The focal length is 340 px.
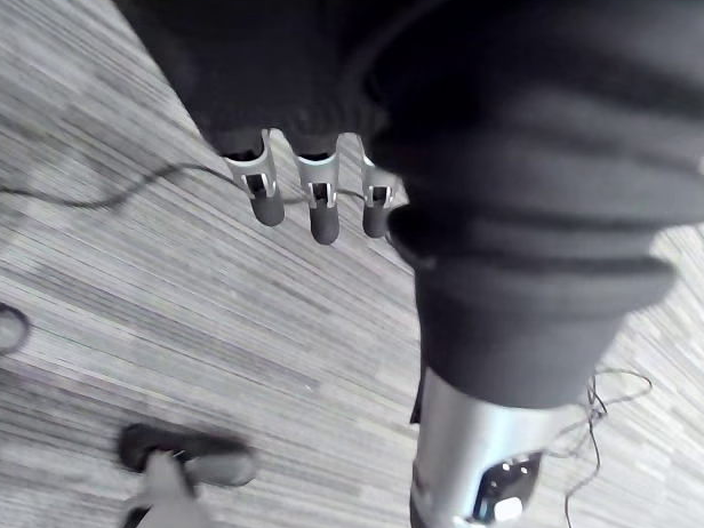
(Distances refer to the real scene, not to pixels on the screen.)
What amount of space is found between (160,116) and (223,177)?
121mm

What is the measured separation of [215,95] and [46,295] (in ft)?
1.86

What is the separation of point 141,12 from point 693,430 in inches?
75.36

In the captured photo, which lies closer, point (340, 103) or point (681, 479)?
point (340, 103)

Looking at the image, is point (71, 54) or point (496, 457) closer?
point (496, 457)

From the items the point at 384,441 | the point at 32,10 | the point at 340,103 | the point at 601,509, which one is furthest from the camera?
the point at 601,509

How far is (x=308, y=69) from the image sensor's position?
0.08m

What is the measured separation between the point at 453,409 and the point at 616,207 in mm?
62

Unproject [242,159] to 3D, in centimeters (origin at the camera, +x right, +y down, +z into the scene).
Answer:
(-4.1, -3.9, 13.3)

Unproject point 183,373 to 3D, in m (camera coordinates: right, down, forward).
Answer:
(-0.266, 0.173, 0.552)

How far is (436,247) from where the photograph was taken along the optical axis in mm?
74

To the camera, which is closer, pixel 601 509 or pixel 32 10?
pixel 32 10

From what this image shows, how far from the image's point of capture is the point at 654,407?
112.7 cm

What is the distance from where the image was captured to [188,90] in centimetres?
8.9

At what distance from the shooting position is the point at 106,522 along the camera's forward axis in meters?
0.51

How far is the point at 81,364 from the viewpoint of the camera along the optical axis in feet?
1.66

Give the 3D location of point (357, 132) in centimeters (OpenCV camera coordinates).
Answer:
(0.2, -3.5, 9.4)

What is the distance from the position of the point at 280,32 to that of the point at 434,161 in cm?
3.8

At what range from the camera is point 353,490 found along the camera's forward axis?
668mm

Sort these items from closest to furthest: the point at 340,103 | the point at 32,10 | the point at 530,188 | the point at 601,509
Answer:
the point at 530,188, the point at 340,103, the point at 32,10, the point at 601,509

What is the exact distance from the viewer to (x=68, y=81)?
1.661 ft

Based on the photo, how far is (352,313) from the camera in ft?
2.18

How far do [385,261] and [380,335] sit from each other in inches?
5.91
